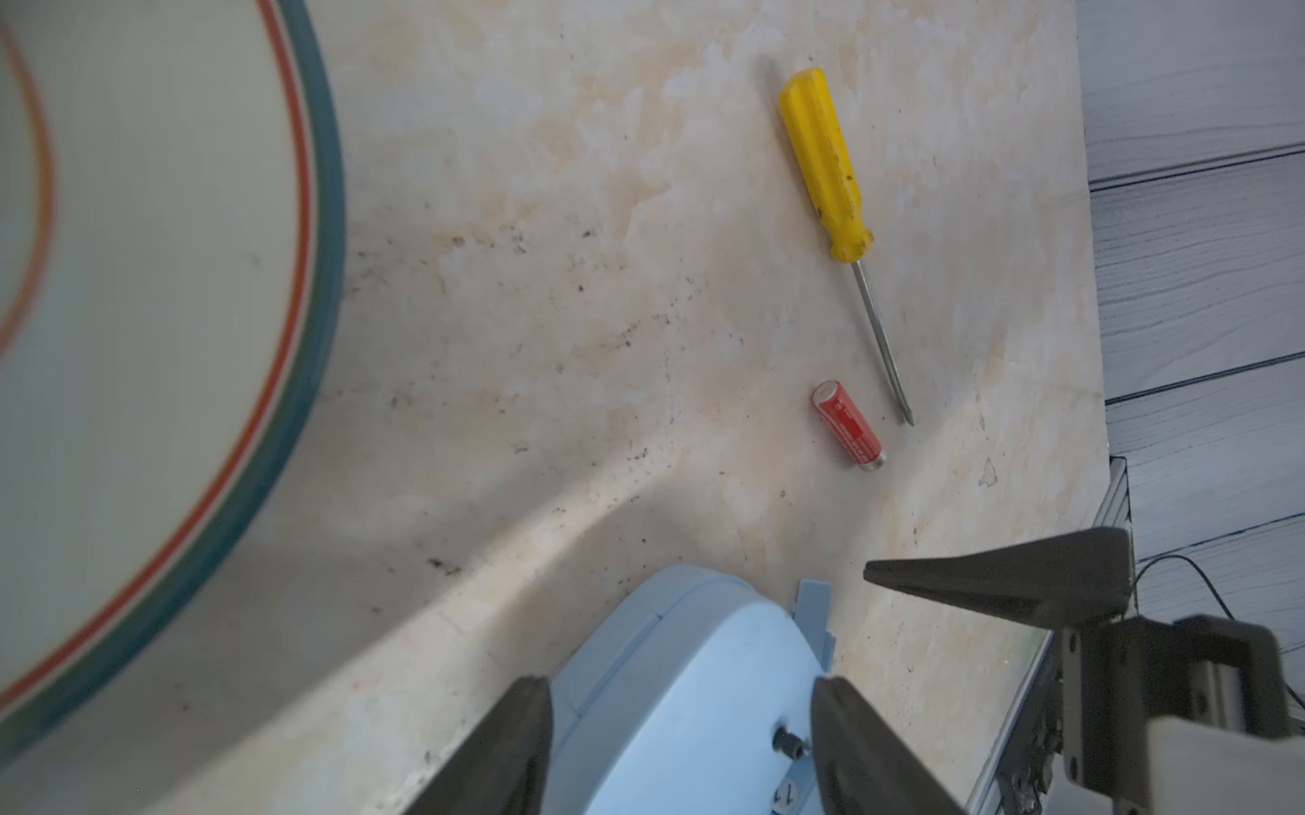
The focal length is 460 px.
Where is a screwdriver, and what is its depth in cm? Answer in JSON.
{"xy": [809, 111], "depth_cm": 16.6}
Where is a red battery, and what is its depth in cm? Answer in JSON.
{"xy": [831, 400], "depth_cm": 18.4}
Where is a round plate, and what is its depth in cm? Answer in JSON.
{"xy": [174, 185], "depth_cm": 7.7}
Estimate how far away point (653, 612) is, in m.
0.127
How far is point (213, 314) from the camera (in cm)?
8.1
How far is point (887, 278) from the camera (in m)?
0.227
